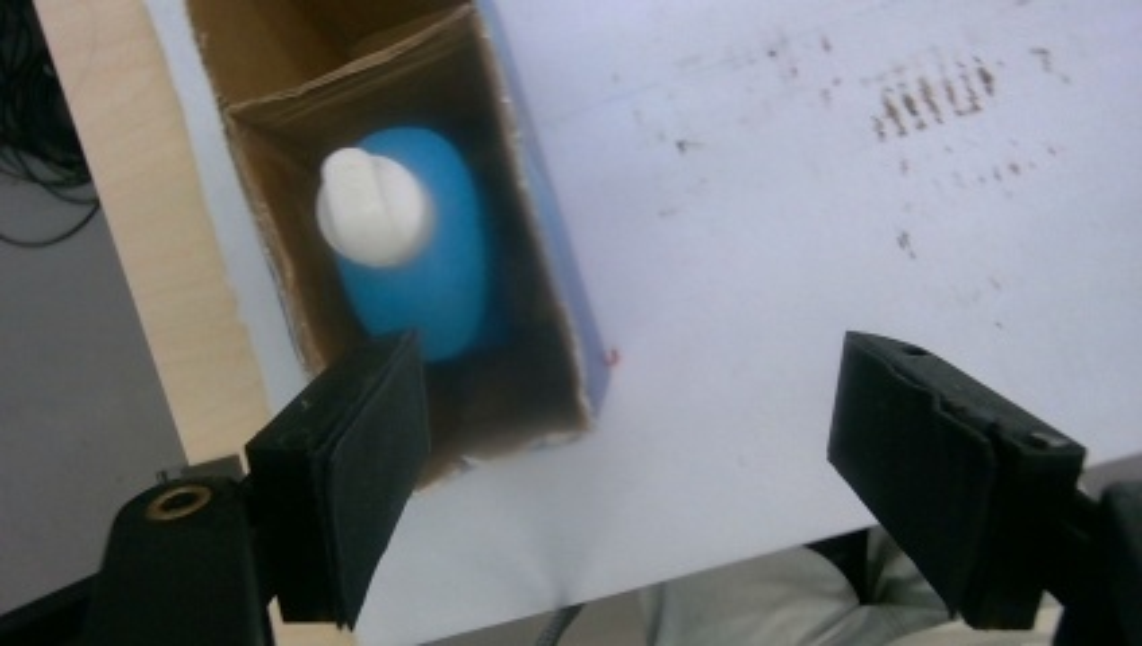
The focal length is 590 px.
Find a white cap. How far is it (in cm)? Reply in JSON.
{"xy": [405, 235], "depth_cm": 17.5}
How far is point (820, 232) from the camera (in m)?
0.35
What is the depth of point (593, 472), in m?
0.37
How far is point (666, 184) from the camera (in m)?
0.36
